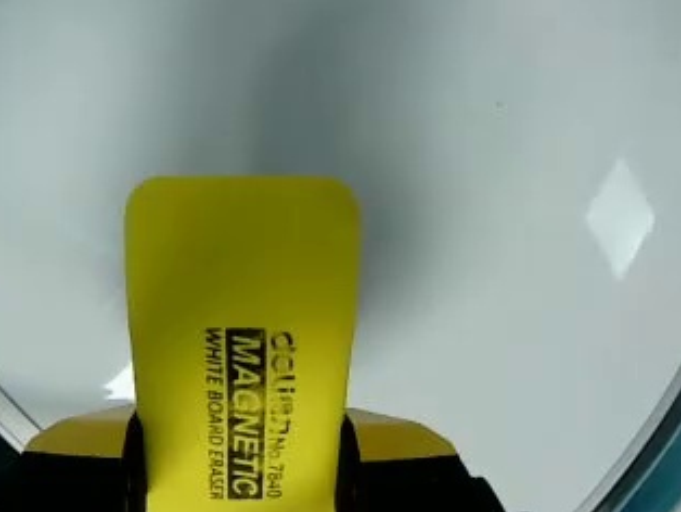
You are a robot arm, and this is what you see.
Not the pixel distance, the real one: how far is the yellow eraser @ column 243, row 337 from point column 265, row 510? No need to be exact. approx. 4cm
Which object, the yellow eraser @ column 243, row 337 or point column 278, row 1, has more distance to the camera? point column 278, row 1
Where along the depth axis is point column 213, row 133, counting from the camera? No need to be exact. approx. 15cm
